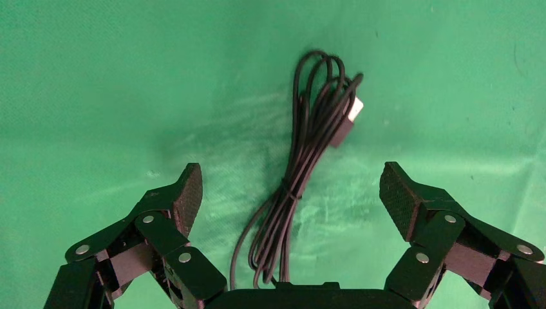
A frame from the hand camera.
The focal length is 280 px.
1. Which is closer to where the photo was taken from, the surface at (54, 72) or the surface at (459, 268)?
The surface at (459, 268).
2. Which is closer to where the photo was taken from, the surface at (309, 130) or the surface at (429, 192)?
The surface at (429, 192).
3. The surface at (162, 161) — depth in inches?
About 5.8 inches.
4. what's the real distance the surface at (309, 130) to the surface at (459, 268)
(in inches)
About 3.5 inches.
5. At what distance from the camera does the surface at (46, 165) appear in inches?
About 5.5 inches.
